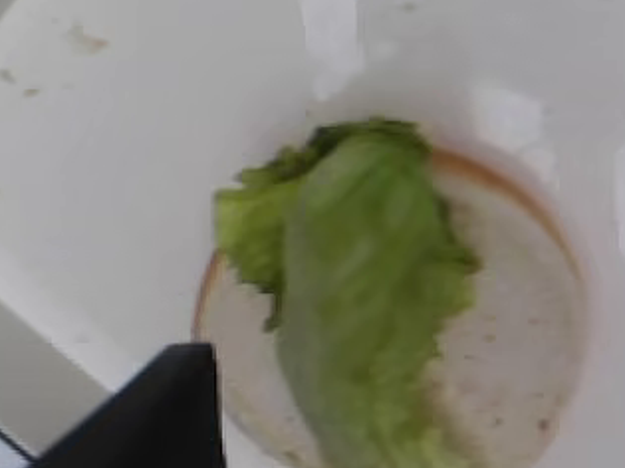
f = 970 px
When point (399,201) and point (46,28) are compared by distance to the camera, the closer is point (399,201).
When point (296,240) and point (560,431) are compared by distance to the camera, the closer is point (296,240).
The image puts point (213,338) at a depth of twenty-four centimetres.
